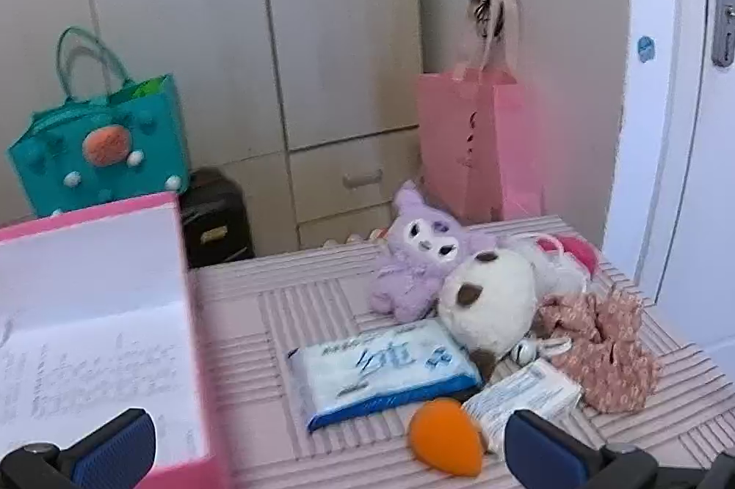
If I tell someone standing where the camera is to look left of the floral scrunchie to find the orange sponge, is that correct advice? Answer: yes
If x-coordinates increased from the right edge toward the left edge, would the floral scrunchie have a lower x-coordinate than the purple plush? Answer: yes
